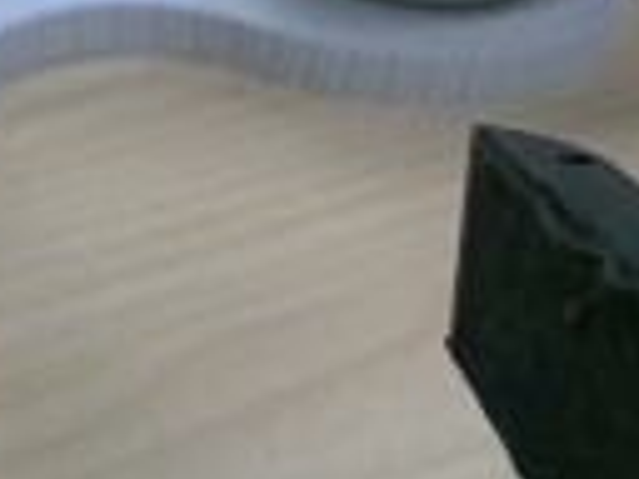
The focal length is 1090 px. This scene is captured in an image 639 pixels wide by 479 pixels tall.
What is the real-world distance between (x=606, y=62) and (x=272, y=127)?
0.106m

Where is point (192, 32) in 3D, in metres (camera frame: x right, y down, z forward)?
(-0.033, -0.053, 0.276)

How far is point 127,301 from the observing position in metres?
0.214

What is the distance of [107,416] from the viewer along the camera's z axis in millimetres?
193

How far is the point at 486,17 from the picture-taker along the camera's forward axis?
294mm

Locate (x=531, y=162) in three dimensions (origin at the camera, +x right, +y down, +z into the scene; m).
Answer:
(0.018, -0.007, 0.101)

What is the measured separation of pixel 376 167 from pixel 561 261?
0.172 metres

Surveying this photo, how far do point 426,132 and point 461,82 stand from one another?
1.9 centimetres

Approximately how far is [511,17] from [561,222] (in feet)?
0.703

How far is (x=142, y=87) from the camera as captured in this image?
26.7cm

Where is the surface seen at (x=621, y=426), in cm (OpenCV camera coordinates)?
(2.1, 1.3, 8.5)

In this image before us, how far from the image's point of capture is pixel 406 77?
0.279 metres

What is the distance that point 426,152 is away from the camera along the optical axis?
0.888 feet

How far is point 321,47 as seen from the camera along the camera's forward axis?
0.273 meters

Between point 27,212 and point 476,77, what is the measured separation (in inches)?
4.84

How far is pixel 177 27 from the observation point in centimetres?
27.5

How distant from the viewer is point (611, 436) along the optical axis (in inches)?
3.38
